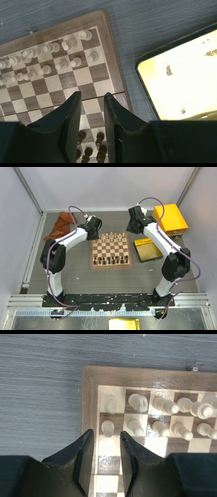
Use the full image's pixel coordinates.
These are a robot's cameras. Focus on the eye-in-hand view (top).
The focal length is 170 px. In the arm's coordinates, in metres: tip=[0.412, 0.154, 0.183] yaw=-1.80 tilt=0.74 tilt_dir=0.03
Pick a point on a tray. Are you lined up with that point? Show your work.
Tray: at (202, 74)
Going straight down, the gripper lands at: (111, 72)
Offset right in the image ≈ 0.150 m
Offset up in the image ≈ -0.001 m
Image right, in the arm's axes = (cos(yaw), sin(yaw)) = (cos(-1.80), sin(-1.80)) = (-0.227, -0.974)
Image up, in the arm's axes = (-sin(yaw), cos(yaw)) = (0.974, -0.227)
Move = offset right × image right + offset up × image up = 0.150 × (-0.227, -0.974) + (-0.001) × (0.974, -0.227) = (-0.035, -0.146) m
New position = tip + move = (0.412, 0.154) + (-0.035, -0.146) = (0.377, 0.008) m
Distance to move = √((-0.035)² + (-0.146)²) = 0.150 m
Lined up (within 0.02 m)? 0.150 ≥ 0.02, so no
